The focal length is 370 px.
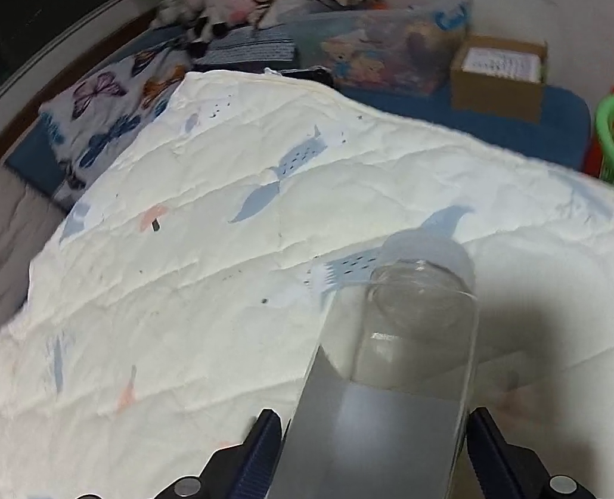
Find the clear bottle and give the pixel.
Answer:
(373, 453)

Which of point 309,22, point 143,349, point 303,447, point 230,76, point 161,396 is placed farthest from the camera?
point 309,22

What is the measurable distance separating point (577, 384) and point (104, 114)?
54.51 inches

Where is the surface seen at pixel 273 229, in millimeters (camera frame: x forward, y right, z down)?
(219, -20, -12)

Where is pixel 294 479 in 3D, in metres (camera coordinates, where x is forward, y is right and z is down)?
(0.093, -0.006, 0.066)

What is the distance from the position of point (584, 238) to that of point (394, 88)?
79.4cm

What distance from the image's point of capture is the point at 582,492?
50 millimetres

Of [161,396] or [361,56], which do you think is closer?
[161,396]

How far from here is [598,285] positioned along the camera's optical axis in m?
0.132

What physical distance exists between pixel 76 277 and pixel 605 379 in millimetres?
363

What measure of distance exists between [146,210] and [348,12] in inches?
26.94

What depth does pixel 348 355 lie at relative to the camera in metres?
0.114

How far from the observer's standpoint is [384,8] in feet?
2.943

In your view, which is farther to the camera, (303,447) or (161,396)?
(161,396)

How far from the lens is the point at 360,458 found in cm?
9.2

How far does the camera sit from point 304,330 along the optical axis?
169 mm

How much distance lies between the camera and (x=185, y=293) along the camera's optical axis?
0.698ft

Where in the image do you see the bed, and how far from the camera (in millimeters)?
(194, 304), 204 millimeters

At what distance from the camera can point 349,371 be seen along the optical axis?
110 millimetres
